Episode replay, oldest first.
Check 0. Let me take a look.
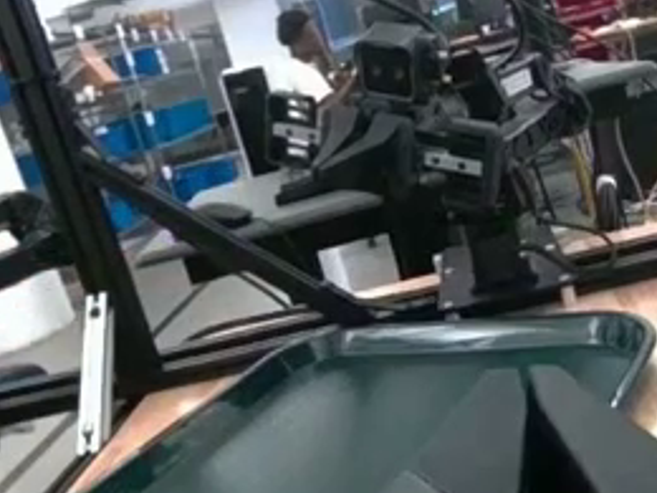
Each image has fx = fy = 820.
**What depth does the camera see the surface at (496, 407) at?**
8.6 cm

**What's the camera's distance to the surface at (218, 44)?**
545.9 cm

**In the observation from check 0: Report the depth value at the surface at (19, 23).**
82.6 cm

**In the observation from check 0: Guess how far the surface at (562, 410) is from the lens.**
8.4 cm

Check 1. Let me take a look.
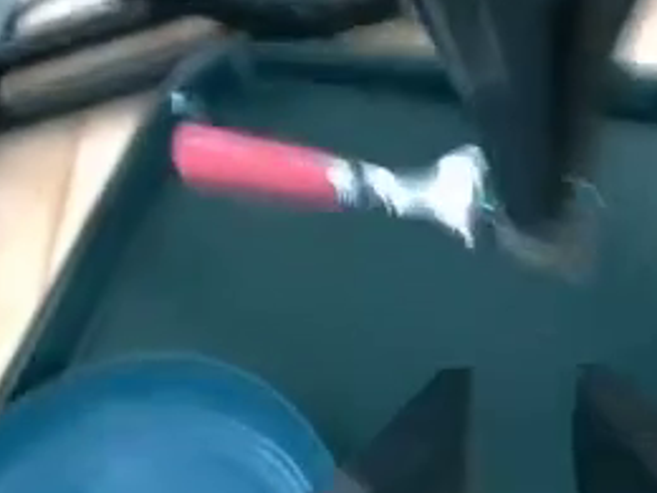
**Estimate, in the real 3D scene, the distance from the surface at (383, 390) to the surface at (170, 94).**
26.8 cm

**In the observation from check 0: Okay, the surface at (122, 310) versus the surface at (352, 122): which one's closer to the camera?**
The surface at (352, 122)

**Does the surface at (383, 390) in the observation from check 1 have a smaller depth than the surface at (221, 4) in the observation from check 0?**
Yes

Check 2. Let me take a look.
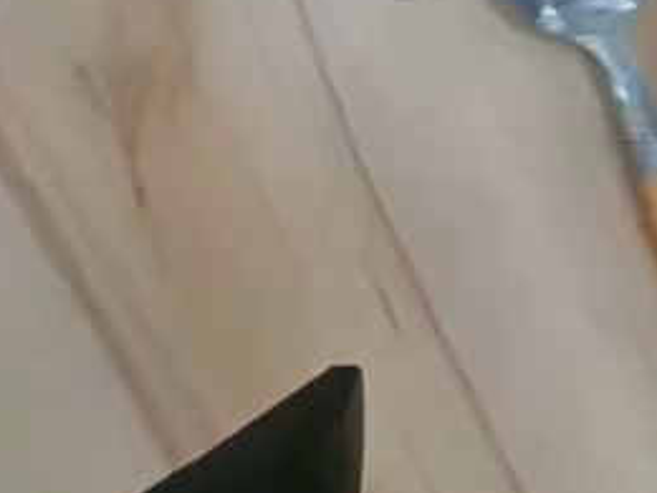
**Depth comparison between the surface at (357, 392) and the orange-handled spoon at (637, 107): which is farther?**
The orange-handled spoon at (637, 107)

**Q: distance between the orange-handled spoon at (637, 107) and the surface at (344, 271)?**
8.9 cm

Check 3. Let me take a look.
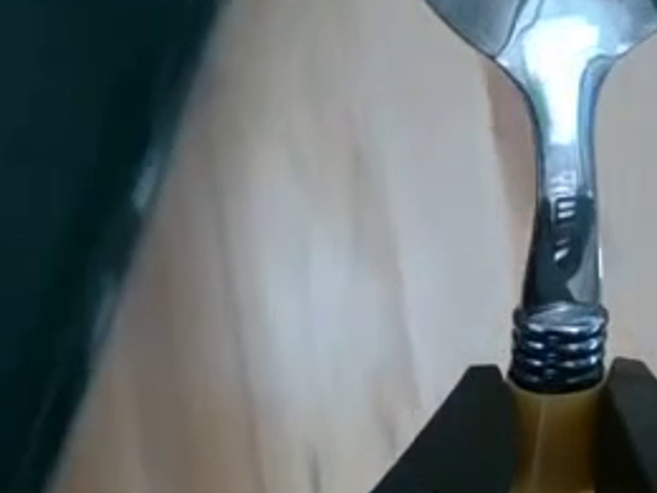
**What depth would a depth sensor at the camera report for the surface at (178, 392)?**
25.5 cm

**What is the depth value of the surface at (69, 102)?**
25.5 cm

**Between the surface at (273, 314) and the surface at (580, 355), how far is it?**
18.3 cm

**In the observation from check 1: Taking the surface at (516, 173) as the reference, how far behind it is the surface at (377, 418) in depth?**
19.3 cm

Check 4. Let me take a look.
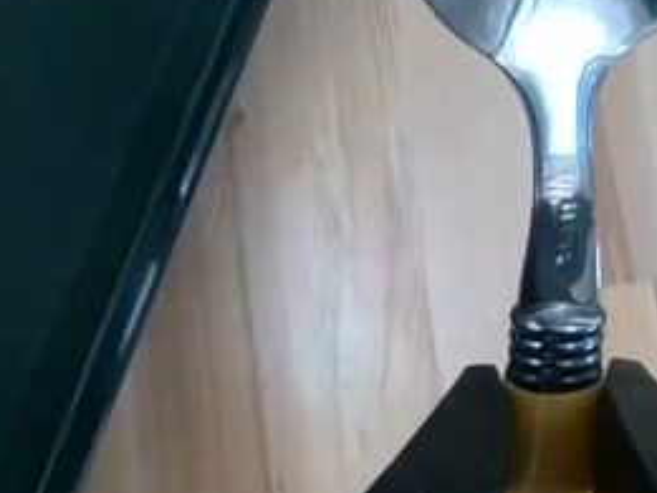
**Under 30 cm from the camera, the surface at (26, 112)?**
Yes

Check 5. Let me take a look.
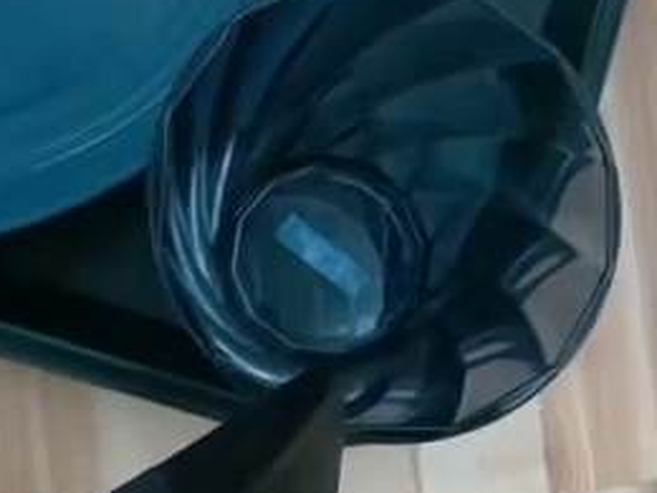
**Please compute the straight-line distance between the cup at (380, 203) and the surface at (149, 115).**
7.5 cm

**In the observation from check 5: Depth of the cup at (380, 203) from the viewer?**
26.4 cm

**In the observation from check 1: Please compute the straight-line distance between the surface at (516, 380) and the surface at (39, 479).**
24.3 cm

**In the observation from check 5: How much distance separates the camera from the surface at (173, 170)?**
17.0 cm

